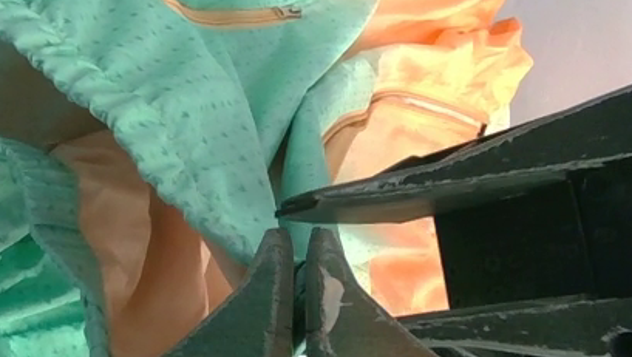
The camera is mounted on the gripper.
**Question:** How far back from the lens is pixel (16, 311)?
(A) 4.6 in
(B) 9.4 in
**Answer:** B

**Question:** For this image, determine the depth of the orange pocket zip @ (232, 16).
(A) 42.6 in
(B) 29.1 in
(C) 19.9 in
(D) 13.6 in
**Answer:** D

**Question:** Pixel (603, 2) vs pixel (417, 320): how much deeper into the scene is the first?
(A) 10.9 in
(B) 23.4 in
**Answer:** B

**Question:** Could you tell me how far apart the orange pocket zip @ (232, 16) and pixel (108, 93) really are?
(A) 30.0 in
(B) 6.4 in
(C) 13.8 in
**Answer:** B

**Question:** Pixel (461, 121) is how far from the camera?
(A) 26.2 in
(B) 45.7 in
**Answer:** A

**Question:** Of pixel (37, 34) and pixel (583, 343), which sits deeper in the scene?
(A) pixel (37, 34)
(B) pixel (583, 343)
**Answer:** A

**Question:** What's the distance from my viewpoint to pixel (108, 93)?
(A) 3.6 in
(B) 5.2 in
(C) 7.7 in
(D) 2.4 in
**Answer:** C

